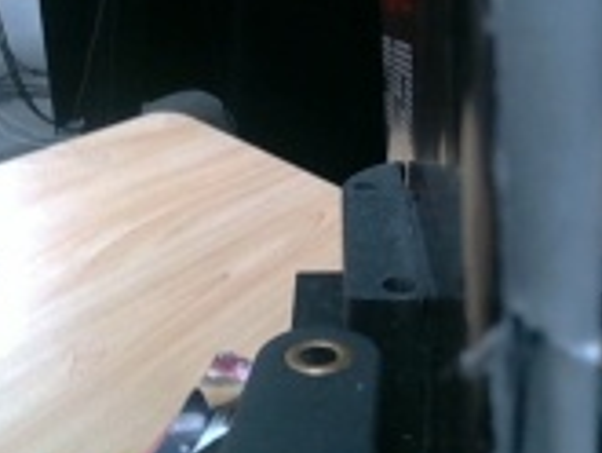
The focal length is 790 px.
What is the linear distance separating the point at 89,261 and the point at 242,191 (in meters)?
0.127

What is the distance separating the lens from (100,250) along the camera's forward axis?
459mm

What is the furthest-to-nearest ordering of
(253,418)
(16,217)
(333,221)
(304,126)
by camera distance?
(304,126) > (333,221) > (16,217) > (253,418)

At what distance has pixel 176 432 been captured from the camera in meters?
0.305

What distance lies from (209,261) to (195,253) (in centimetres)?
1.1

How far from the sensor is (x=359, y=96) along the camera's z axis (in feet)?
4.913

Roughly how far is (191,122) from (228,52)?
1114 mm

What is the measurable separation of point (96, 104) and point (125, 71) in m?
0.085

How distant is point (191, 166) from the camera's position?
55.7 cm

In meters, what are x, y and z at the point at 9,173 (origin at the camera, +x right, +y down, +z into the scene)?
(-0.186, -0.034, 0.514)

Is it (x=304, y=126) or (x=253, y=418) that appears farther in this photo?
(x=304, y=126)

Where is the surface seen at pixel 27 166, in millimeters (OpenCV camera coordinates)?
(-179, -40, 526)

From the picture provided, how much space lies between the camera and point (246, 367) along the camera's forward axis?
346 mm

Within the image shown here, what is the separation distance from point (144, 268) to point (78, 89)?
1.156 m

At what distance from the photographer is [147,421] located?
35.5cm

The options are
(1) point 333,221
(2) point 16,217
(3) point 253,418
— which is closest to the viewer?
(3) point 253,418

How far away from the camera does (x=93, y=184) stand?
0.517 m

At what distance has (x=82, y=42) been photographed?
147.1 centimetres

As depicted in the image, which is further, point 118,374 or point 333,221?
point 333,221

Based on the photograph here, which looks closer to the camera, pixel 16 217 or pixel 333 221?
pixel 16 217

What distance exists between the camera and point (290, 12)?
1.527 meters

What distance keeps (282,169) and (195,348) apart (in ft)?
0.673

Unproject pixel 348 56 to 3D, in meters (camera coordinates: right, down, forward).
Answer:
(0.091, -0.322, 1.482)
